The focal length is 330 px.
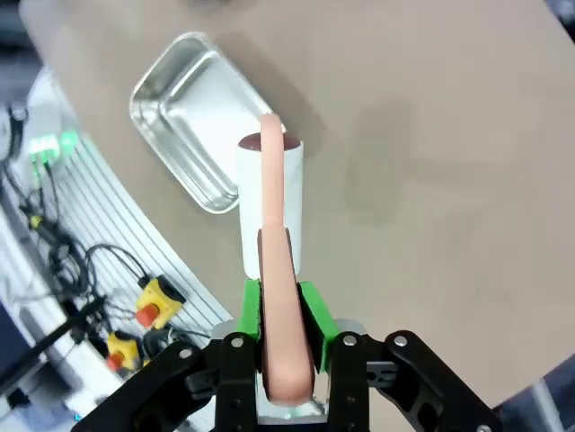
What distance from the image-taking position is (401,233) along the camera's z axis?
0.362m

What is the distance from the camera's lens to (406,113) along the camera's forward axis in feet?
1.066

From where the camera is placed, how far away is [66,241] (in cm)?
68.7

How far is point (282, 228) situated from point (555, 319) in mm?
438

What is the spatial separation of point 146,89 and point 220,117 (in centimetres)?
9.8

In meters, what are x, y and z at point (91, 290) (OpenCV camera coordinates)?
(-0.514, 0.177, 0.726)

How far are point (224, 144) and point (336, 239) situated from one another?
0.178 meters

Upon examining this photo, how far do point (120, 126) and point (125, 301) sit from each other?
466 millimetres

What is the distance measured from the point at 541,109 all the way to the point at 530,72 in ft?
0.146

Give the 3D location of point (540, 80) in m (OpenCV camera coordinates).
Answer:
(0.291, -0.163, 0.269)

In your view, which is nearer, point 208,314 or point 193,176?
point 193,176

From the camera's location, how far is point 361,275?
388 millimetres

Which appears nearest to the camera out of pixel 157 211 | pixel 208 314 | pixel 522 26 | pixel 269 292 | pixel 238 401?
pixel 238 401

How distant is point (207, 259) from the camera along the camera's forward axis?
17.16 inches

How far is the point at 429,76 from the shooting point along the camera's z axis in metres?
0.306

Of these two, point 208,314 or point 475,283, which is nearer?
point 475,283

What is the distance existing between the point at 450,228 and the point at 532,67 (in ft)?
0.725

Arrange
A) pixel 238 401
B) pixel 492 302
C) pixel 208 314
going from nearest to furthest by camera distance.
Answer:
pixel 238 401 < pixel 492 302 < pixel 208 314

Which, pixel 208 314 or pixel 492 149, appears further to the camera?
pixel 208 314

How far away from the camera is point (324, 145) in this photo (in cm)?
35.6

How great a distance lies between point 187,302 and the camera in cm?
65.6

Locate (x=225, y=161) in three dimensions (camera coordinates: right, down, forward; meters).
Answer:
(-0.077, -0.074, 0.389)

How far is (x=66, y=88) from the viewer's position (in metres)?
0.423
